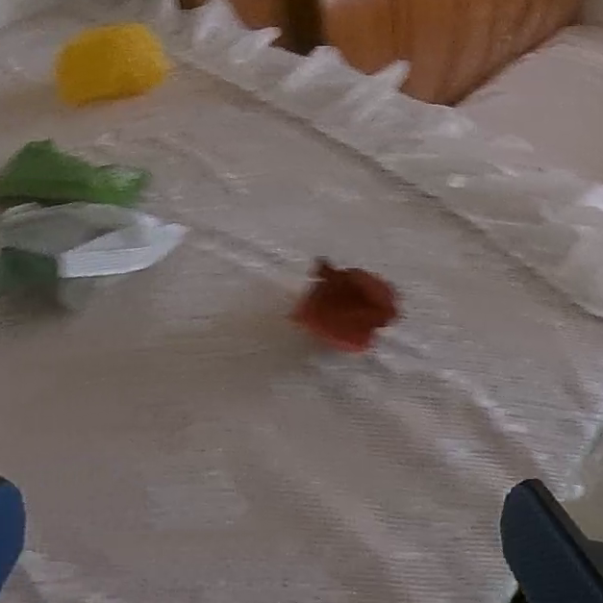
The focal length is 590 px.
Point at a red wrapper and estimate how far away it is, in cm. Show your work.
Location: (345, 311)
Edge pixels: (307, 286), (387, 326)
Span in pixels = √((387 − 307)² + (326 − 286)²) = 89 px
True span ≈ 4.1 cm
Distance = focal length × true span / span in pixels = 590 × 4.1 / 89 = 27.2 cm
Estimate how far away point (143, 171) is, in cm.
35.1
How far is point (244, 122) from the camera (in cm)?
38.9
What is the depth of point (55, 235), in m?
0.261
